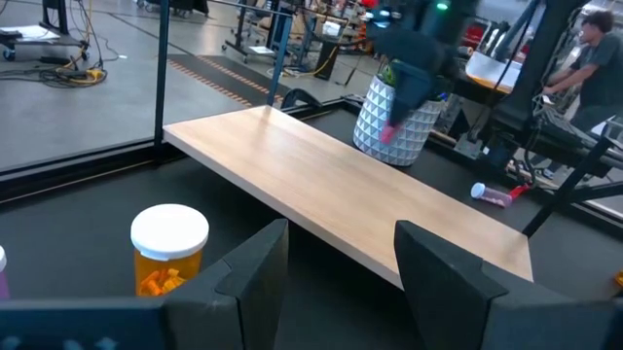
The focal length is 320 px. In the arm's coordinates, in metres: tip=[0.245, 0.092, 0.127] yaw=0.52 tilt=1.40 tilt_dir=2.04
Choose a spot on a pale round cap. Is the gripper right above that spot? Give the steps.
Pale round cap: at (169, 228)
Spot straight below the gripper: below the image
Error right in the image ≈ -0.081 m
Error up in the image ≈ 0.065 m
Image right, in the arm's axes = (cos(yaw), sin(yaw)) = (cos(0.52), sin(0.52)) = (0.868, 0.497)
Image up, in the arm's axes = (-sin(yaw), cos(yaw)) = (-0.497, 0.868)
Move = error right * image right + error up * image up = -0.081 * (0.868, 0.497) + 0.065 * (-0.497, 0.868) = (-0.103, 0.016) m
Target = tip + move = (0.245, 0.092) + (-0.103, 0.016) = (0.142, 0.108) m
Distance to move = sqrt((-0.103)^2 + 0.016^2) = 0.104 m
Lined up (within 0.02 m)? 0.104 >= 0.02, so no
